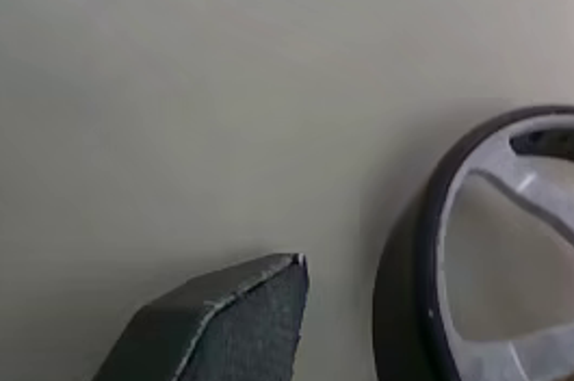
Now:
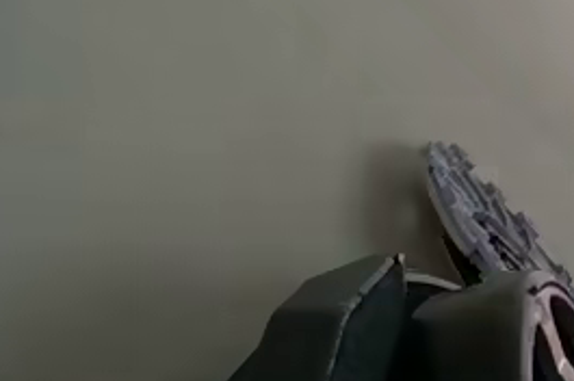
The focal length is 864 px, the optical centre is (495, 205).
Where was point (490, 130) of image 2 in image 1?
out of view
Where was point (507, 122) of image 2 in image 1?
out of view
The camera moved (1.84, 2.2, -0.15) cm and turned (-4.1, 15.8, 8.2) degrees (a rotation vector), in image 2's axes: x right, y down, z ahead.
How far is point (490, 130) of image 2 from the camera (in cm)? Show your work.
Same point in image 1: out of view, so can't triangulate
Estimated depth ≈ 25.8 cm
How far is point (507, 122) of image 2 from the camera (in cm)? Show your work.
Same point in image 1: out of view, so can't triangulate
Estimated depth ≈ 27.6 cm
